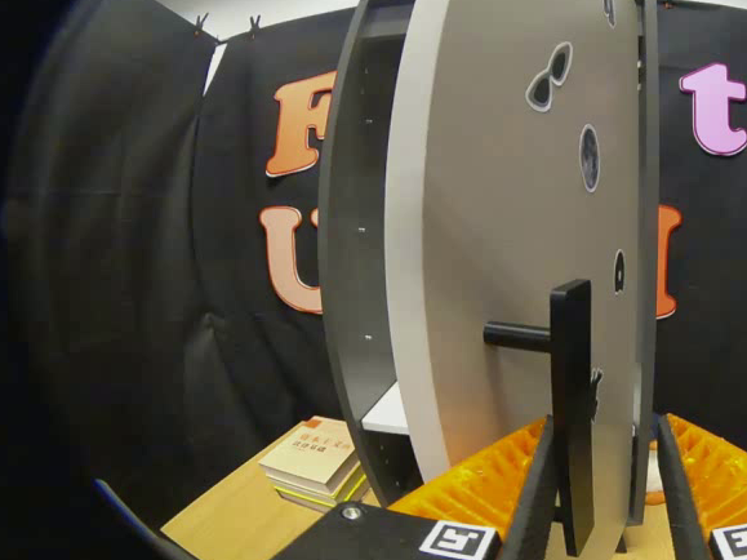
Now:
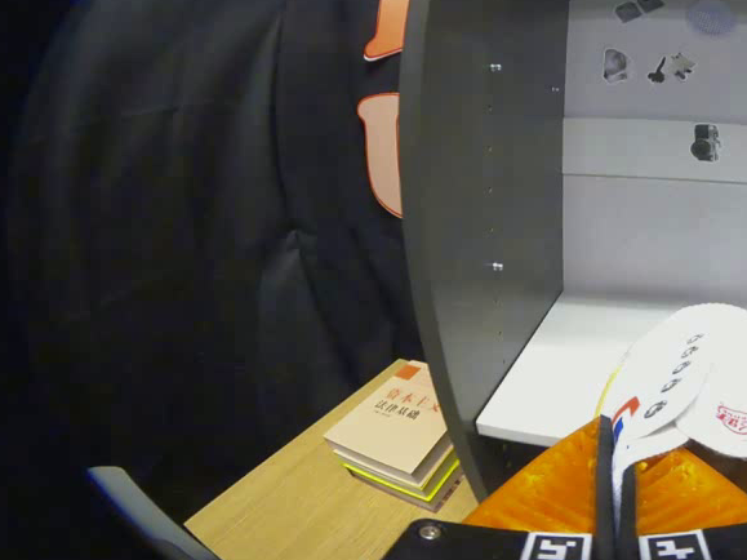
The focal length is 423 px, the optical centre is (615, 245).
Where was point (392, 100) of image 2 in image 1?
[288, 212]
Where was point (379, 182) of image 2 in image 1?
[278, 278]
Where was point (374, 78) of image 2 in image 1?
[274, 191]
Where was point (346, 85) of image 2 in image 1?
[249, 192]
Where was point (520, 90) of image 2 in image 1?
[371, 235]
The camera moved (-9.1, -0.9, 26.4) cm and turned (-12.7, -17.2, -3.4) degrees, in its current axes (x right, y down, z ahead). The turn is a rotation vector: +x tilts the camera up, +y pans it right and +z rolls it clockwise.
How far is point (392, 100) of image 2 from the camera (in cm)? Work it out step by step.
In image 1: (288, 212)
Lens distortion: too large to triangulate
Estimated depth ≈ 73.0 cm
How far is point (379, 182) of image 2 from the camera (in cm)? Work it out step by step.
In image 1: (278, 278)
Lens distortion: too large to triangulate
Estimated depth ≈ 78.0 cm
